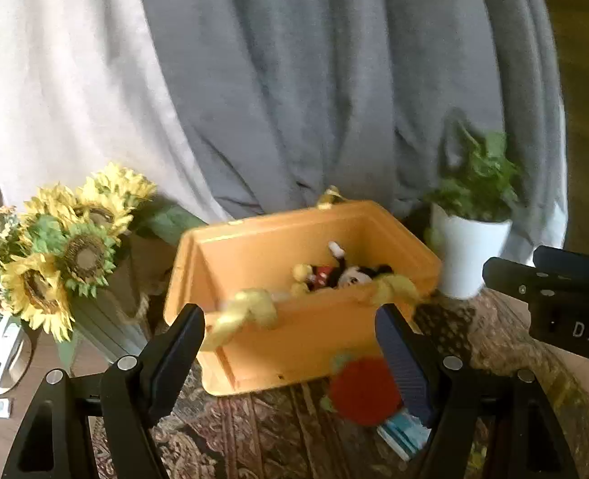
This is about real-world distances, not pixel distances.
Prompt: what is distance between the point at x=497, y=219 and the point at x=181, y=321
Response: 16.8 inches

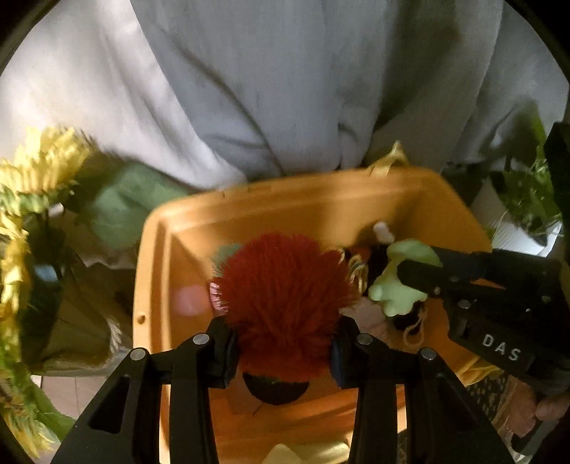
Prompt: what is distance between the point at x=326, y=206 and the point at x=176, y=213
Response: 5.0 inches

